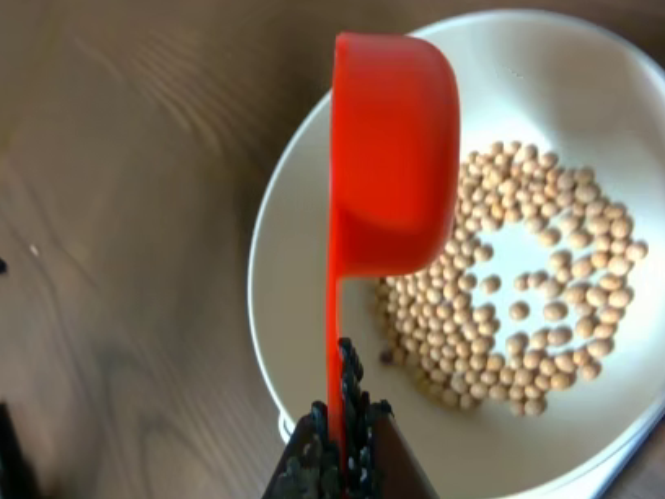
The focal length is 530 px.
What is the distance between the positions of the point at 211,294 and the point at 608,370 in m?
0.292

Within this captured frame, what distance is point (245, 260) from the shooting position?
1.285ft

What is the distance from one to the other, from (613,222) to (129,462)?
0.396 m

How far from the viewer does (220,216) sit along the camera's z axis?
422 millimetres

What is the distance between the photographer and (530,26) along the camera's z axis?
175 mm

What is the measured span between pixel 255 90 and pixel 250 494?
30.3 centimetres

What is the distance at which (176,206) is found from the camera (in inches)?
18.28

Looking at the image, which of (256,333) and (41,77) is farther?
(41,77)

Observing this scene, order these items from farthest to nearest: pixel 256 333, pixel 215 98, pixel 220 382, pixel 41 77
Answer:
pixel 41 77 → pixel 215 98 → pixel 220 382 → pixel 256 333

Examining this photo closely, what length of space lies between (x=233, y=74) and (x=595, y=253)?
0.350 metres

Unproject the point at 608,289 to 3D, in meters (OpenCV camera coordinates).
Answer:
(0.103, 0.015, 0.197)

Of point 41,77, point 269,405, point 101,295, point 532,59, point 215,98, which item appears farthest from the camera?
point 41,77

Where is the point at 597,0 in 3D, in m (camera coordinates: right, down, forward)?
(0.134, -0.126, 0.269)

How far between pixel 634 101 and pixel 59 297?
1.855ft

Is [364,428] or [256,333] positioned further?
[256,333]

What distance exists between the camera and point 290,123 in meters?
0.395

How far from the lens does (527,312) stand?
0.699ft

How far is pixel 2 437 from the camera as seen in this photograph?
0.551 meters

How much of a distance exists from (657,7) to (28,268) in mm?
661

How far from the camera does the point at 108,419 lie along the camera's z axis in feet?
1.496

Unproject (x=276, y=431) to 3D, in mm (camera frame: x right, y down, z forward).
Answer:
(-36, 116, 334)

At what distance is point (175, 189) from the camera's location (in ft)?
1.550

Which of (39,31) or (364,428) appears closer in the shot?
(364,428)
